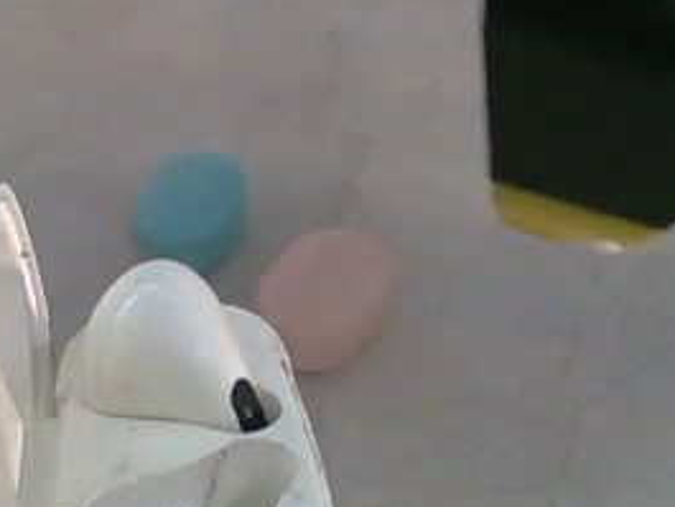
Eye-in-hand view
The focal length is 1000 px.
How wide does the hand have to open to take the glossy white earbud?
About 1.3 centimetres, judging by the image.

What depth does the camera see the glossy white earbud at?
8.0 centimetres or so.

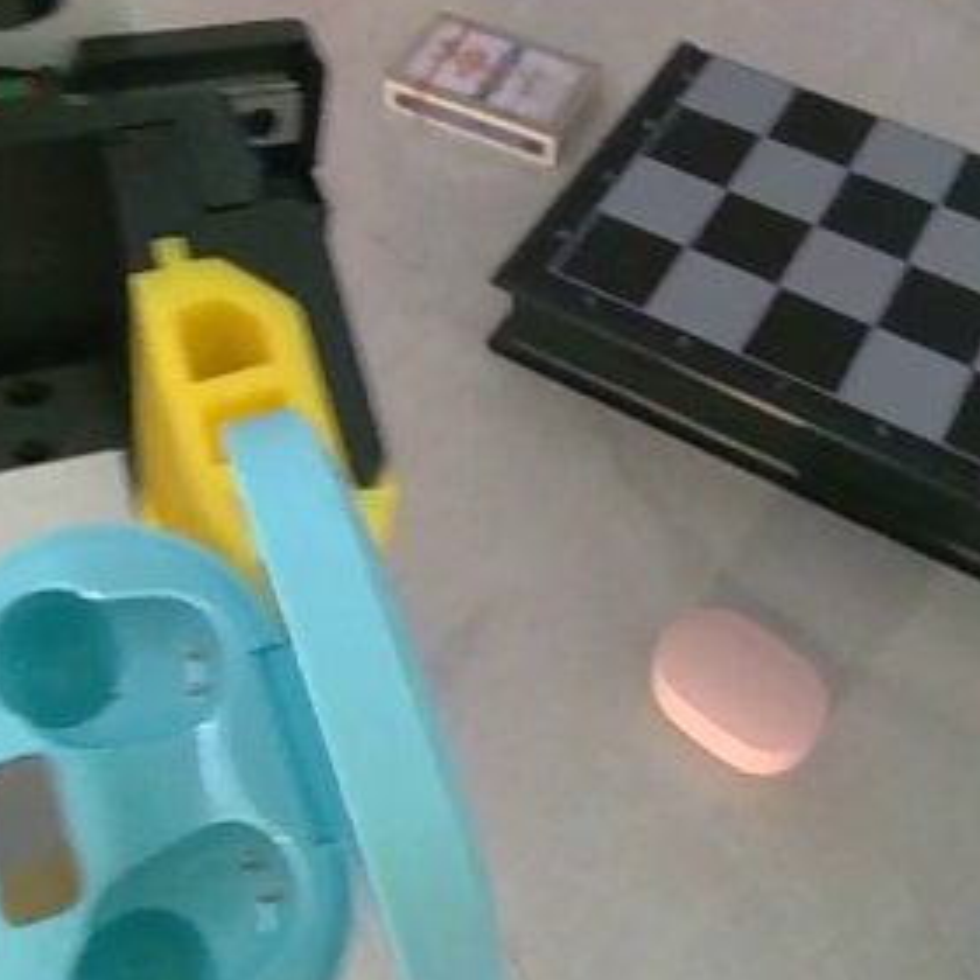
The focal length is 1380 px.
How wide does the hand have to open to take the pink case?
About 5.6 centimetres, judging by the image.

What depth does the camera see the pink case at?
45.0 centimetres or so.

